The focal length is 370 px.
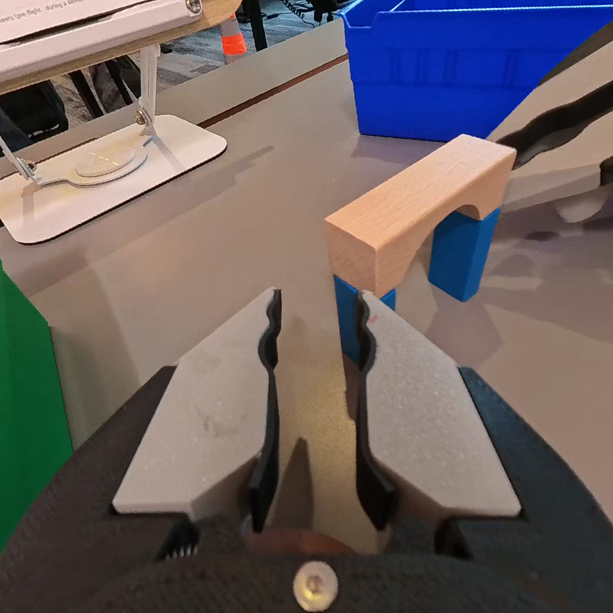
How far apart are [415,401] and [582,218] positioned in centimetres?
20.6

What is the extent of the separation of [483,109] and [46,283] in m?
0.39

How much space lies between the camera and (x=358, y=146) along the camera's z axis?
14.98 inches

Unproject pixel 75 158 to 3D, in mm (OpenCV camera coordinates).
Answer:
(-259, -165, 444)

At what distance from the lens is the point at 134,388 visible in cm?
22.0

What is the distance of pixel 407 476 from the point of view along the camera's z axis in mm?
66

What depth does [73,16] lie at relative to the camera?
0.902 ft

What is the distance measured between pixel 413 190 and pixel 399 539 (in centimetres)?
13.4

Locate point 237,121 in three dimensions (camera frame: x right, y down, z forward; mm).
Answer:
(-80, -220, 465)

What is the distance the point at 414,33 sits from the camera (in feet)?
1.00

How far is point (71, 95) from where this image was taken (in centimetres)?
312.0

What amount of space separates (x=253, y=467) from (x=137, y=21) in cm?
33.8

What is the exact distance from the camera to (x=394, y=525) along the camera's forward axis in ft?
0.23

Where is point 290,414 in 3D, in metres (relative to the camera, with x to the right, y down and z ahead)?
(-0.008, 0.058, 0.193)

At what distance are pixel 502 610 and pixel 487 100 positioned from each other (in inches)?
14.46

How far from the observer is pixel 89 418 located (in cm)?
21.0

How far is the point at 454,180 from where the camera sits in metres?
0.16
